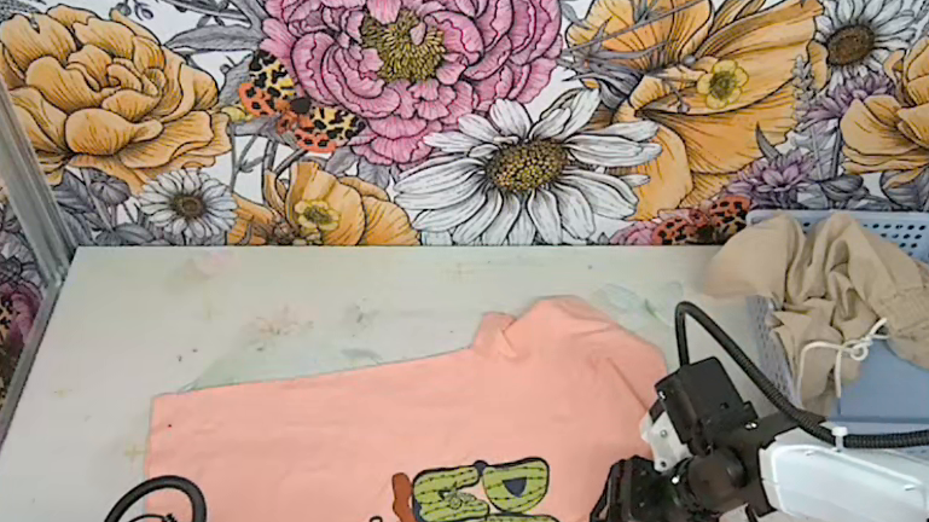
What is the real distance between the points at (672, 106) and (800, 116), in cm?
16.1
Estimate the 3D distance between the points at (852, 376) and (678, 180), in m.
0.33
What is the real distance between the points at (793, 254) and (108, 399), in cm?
83.9
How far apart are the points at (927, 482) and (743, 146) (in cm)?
68.4
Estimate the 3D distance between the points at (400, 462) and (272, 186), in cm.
41.4
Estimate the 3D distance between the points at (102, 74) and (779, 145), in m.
0.82
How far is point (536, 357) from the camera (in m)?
1.12
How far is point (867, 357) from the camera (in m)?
1.04
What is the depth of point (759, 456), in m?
0.69
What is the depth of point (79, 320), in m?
1.17
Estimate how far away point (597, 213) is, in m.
1.24
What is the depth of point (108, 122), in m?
1.12
